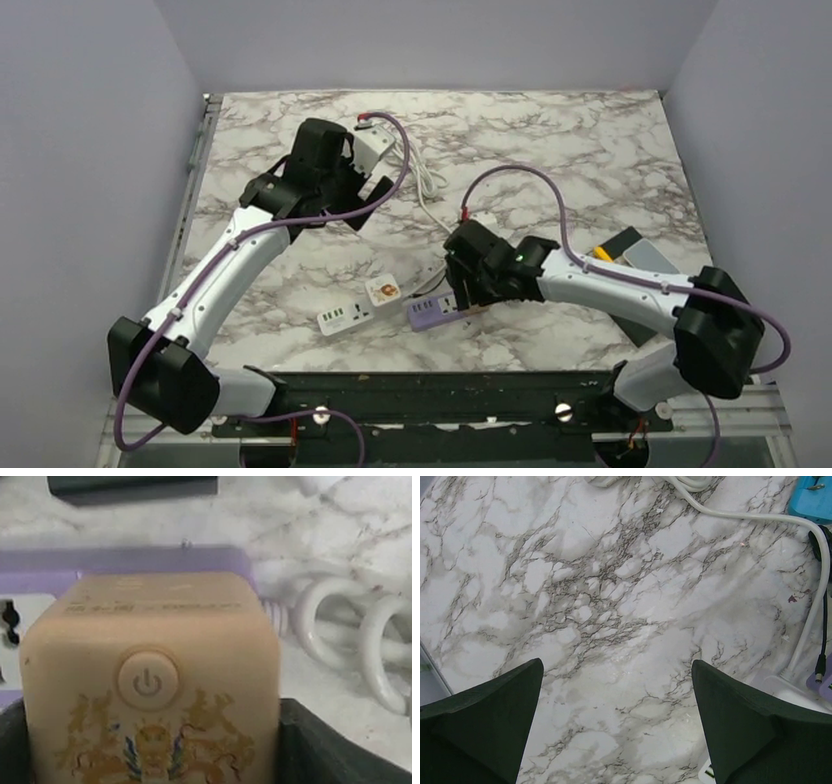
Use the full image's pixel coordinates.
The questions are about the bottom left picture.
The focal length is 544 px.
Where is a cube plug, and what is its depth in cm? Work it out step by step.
Pixel: (148, 721)
Edges: (26, 710), (277, 706)
Size in pixels = √((277 - 26)² + (710 - 706)²) = 251 px
Actual size ≈ 5.5 cm
Distance from the camera = focal length × actual size / size in pixels = 544 × 5.5 / 251 = 11.9 cm
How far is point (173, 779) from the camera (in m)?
0.121
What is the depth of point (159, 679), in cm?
11.4
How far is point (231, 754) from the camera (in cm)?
11.9
